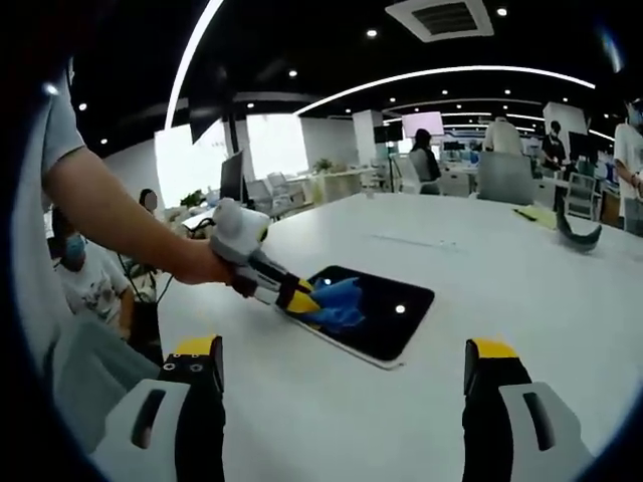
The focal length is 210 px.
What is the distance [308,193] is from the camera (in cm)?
444.9

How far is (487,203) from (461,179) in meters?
1.778

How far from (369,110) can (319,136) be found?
159.8cm

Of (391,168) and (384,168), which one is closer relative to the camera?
(391,168)

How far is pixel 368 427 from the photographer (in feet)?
0.465

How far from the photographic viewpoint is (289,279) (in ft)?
1.010

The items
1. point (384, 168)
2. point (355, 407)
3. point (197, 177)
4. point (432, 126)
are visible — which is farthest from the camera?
point (384, 168)

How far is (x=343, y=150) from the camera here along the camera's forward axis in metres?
6.009

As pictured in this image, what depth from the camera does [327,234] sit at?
0.655 m

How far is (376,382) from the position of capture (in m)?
0.191

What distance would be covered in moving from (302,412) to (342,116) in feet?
22.977

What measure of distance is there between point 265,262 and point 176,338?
0.753 feet

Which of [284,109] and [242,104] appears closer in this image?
[242,104]

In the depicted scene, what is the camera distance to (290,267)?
479mm

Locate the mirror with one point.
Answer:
(388, 306)

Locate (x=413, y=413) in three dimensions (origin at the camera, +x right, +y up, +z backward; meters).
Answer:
(0.075, -0.160, -0.145)

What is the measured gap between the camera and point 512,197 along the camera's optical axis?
1113mm

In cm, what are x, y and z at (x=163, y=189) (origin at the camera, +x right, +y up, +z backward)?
(-335.2, 111.4, -304.1)
